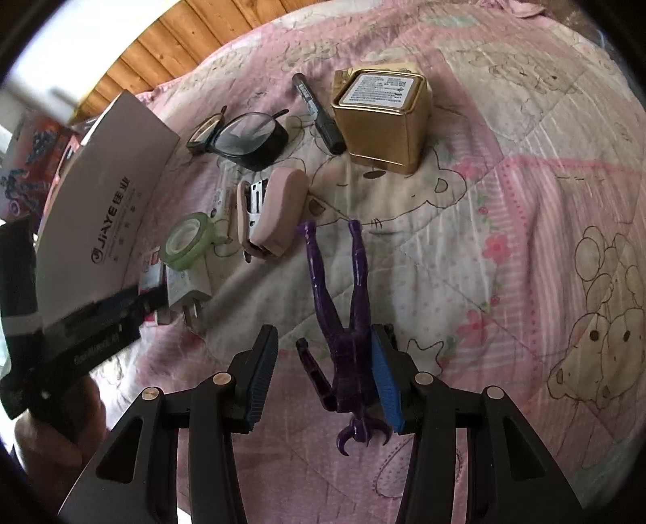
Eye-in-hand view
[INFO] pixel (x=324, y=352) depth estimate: 128mm
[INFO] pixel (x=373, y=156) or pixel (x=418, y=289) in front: pixel (x=418, y=289)
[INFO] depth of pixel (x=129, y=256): 237mm
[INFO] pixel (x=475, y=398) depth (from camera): 65mm
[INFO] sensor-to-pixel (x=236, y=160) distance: 185mm
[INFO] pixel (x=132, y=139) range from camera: 212mm
